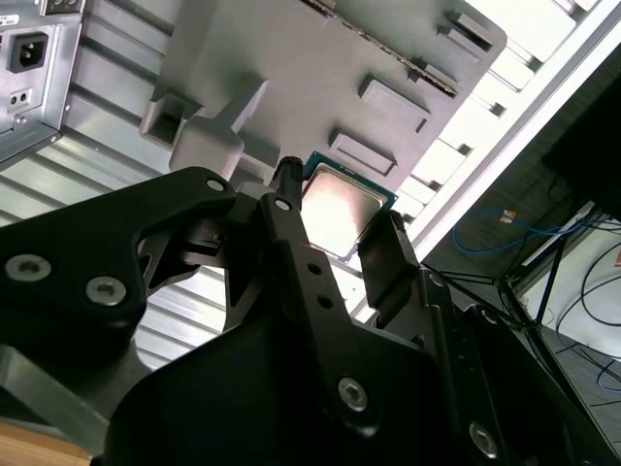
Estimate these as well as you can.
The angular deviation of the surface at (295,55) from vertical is 90 degrees.
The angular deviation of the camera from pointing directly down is 33 degrees.
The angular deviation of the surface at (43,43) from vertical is 3 degrees.
